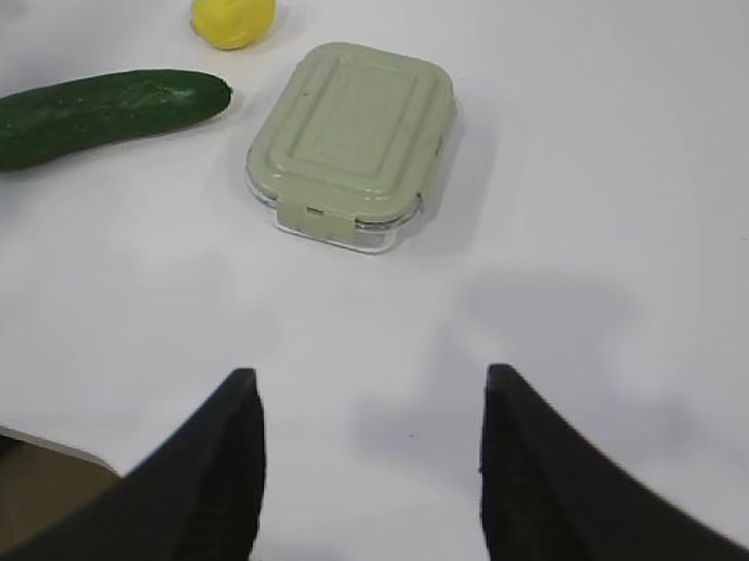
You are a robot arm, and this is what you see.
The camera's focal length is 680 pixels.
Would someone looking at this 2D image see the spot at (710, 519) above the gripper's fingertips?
no
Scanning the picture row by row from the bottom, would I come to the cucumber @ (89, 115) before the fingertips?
no
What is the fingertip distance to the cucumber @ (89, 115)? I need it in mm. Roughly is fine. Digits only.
377
